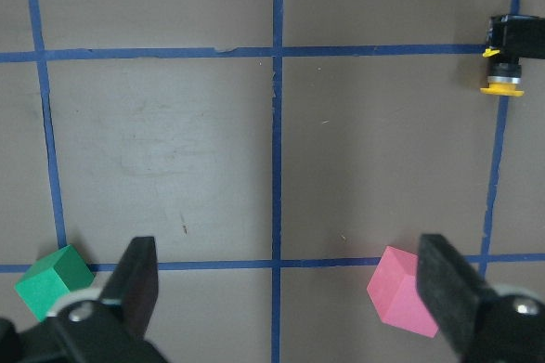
the button at x=507, y=65 distance along gripper axis - 28 cm
required lateral move for the button at x=507, y=65 - Right
